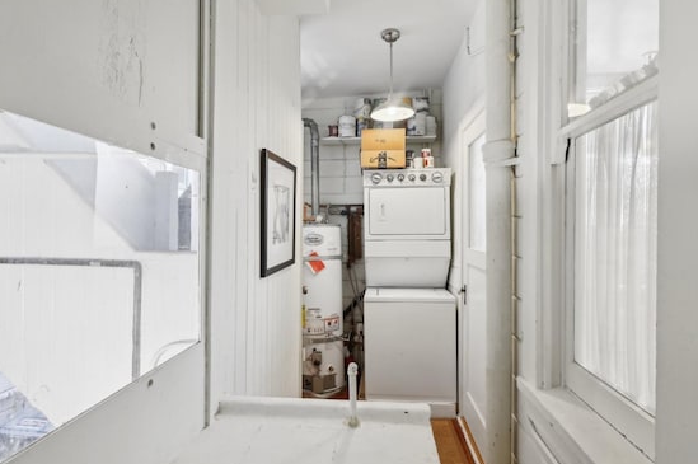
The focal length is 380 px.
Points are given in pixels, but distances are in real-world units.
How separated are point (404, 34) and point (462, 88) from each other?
51 cm

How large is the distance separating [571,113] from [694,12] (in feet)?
1.95

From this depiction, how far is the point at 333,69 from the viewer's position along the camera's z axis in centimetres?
298

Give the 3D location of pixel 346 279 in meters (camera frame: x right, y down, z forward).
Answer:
(-0.03, 0.44, 3.51)

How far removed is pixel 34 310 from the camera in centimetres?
55

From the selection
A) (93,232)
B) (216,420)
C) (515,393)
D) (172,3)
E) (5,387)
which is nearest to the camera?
(5,387)

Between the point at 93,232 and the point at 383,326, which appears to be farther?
the point at 383,326

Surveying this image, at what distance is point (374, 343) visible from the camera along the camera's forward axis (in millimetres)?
2686

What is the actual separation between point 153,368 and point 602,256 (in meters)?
1.14

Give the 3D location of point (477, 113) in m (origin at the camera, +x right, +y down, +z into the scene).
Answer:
(0.72, -0.66, 2.15)

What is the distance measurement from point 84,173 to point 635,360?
1189 millimetres

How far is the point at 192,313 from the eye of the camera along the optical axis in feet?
3.27

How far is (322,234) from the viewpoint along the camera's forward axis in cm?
290

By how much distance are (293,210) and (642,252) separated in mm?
1563

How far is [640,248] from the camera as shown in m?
0.87

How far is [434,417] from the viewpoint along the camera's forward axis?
8.74 feet

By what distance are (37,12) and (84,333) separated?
0.50 meters

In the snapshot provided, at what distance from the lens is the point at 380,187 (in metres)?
2.87

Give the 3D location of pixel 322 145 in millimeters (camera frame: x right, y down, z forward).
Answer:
(-255, -814, 3579)

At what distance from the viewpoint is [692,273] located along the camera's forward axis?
56 cm

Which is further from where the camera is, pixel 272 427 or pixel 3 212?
pixel 272 427

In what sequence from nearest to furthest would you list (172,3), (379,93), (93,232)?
(93,232) < (172,3) < (379,93)

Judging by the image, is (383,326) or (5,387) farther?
(383,326)
